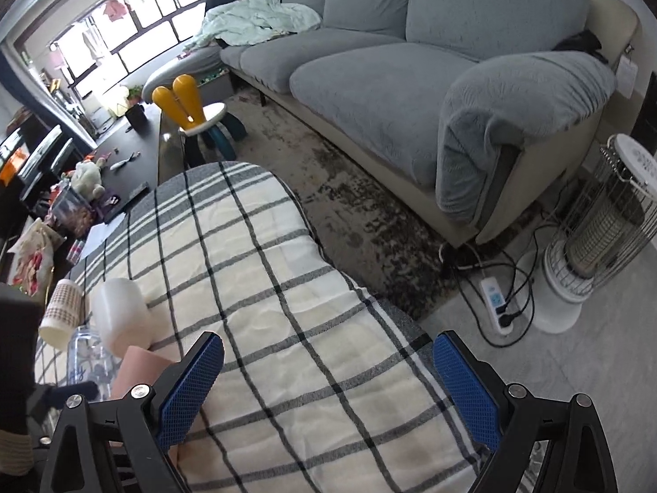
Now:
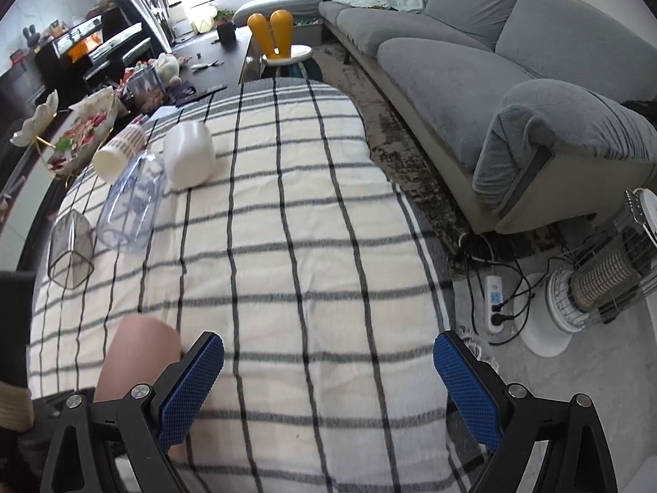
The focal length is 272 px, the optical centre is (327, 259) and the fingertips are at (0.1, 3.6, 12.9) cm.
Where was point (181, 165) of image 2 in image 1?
[118, 342]
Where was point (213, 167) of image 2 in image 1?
[152, 325]
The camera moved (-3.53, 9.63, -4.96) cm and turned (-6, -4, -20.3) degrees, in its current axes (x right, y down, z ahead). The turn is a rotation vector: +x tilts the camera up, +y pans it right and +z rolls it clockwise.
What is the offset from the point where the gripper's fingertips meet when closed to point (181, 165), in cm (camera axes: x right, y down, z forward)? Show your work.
Match in image 1: (118, 342)
Lens distortion: too large to triangulate
Depth ≈ 27.2 cm
Right of the camera ≈ -17.2 cm
Down from the camera ≈ -11.0 cm
Offset = (right, down, depth) − fingertips = (-17.2, -11.0, 27.2) − (0.1, 3.6, 12.9) = (-17.3, -14.6, 14.3) cm
If I closed now, would that point be between the fingertips? no
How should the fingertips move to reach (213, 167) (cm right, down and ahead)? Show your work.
Match in image 1: (152, 325)
Lens distortion: too large to triangulate
Depth ≈ 30.1 cm
Right of the camera ≈ -14.2 cm
Down from the camera ≈ -11.3 cm
Offset = (right, down, depth) − fingertips = (-14.2, -11.3, 30.1) − (0.1, 3.6, 12.9) = (-14.3, -14.9, 17.2) cm
If I closed now, would that point be between the fingertips? no
